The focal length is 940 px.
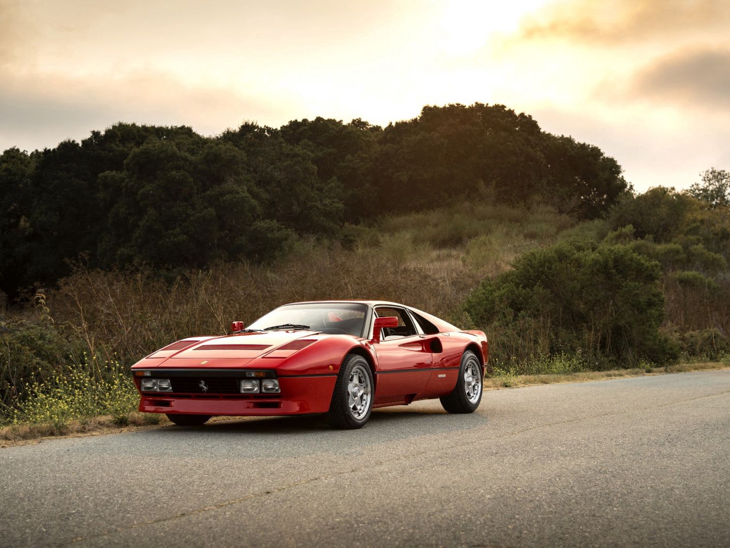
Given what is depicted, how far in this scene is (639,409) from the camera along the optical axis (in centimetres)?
1231

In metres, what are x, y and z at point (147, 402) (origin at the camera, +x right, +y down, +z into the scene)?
(-2.21, 1.31, 9.56)

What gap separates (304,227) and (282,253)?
7.69 meters

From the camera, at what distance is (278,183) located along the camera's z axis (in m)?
48.1

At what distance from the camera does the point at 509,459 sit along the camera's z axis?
25.4 feet

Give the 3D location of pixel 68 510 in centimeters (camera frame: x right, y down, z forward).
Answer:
(-176, 140, 557)

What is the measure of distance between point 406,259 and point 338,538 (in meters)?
38.3

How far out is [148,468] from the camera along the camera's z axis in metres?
7.09

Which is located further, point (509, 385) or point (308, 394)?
point (509, 385)

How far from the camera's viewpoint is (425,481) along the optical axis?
665cm

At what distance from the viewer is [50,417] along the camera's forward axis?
10.2 metres

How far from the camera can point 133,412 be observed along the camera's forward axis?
1055 cm

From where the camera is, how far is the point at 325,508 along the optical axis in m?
5.66

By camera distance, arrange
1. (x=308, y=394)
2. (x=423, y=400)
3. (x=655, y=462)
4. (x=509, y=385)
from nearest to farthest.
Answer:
(x=655, y=462)
(x=308, y=394)
(x=423, y=400)
(x=509, y=385)

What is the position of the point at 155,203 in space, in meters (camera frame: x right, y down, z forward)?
(-8.99, -3.03, 40.22)

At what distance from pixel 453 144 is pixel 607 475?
53316 millimetres

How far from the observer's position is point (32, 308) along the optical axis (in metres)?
29.6

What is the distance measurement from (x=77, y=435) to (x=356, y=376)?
9.42ft

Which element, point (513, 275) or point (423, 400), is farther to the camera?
point (513, 275)

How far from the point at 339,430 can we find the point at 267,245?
31.1 meters

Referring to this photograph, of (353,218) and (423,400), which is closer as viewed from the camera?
(423,400)

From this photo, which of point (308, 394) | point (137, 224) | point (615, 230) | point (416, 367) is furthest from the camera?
point (615, 230)

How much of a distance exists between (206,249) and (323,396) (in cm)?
3105
